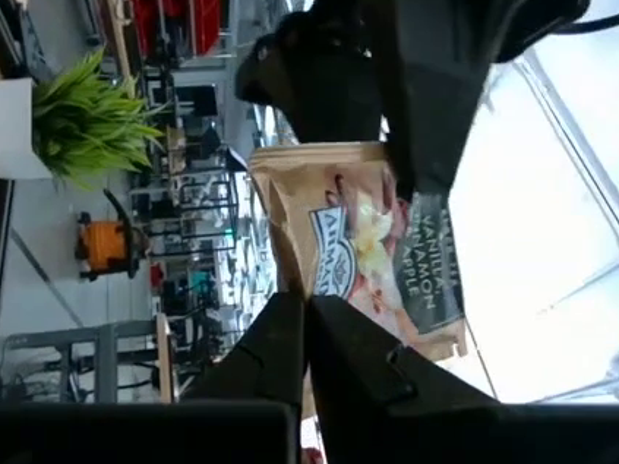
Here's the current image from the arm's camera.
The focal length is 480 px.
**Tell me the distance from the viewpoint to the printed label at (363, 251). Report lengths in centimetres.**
13 cm

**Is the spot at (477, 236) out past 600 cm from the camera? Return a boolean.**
False

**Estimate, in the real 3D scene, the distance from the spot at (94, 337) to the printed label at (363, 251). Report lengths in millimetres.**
2548 mm

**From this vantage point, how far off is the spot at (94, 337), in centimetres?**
235 cm

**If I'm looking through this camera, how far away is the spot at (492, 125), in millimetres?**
3437 mm

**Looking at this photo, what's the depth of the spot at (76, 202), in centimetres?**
354 cm

